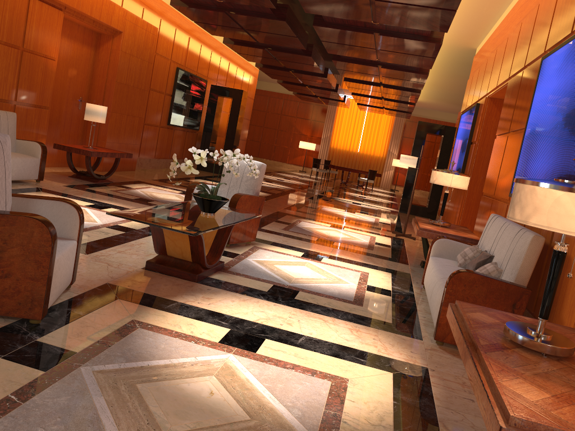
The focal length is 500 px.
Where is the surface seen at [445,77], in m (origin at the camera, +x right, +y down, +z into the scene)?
(4.87, -3.67, 15.40)

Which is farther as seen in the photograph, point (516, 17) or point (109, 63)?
point (109, 63)

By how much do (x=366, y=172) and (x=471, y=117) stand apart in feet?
36.6

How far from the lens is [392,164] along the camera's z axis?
2391 centimetres

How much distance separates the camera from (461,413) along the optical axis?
266 cm

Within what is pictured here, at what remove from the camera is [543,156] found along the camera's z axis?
4.31 m

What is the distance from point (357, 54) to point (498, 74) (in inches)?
128

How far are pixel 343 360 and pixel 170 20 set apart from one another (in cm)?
1042

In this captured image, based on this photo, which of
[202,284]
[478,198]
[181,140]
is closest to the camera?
[202,284]

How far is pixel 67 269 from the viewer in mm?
3037

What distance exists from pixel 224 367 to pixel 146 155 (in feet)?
32.2

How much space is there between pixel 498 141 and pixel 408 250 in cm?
207

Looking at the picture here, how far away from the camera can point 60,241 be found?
10.2 feet

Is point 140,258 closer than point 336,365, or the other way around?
point 336,365

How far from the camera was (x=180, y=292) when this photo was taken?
3699mm

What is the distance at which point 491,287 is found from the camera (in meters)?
3.50

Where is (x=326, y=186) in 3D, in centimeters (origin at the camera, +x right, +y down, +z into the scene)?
(141, -33, 1796)

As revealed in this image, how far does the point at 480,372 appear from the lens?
1735 mm

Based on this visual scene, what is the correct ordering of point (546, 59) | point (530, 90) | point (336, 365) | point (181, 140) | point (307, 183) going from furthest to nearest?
point (307, 183), point (181, 140), point (530, 90), point (546, 59), point (336, 365)

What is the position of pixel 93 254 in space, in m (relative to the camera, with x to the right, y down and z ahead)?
(-1.65, 0.50, 4.24)

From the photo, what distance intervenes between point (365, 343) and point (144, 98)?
8864mm

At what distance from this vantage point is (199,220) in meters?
4.04

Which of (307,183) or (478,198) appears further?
(307,183)
